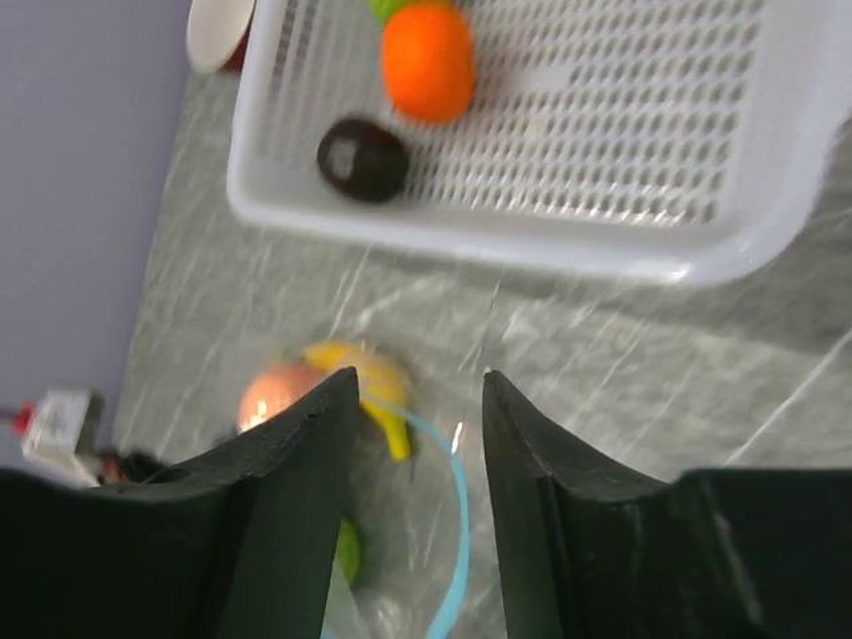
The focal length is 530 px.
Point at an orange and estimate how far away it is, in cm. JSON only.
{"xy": [427, 43], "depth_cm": 31.9}
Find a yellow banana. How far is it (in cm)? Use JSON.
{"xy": [380, 376], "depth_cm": 37.5}
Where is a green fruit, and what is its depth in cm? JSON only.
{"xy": [348, 553], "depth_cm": 38.2}
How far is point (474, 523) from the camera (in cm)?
34.7
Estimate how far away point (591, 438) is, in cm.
30.7
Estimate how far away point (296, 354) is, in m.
0.47
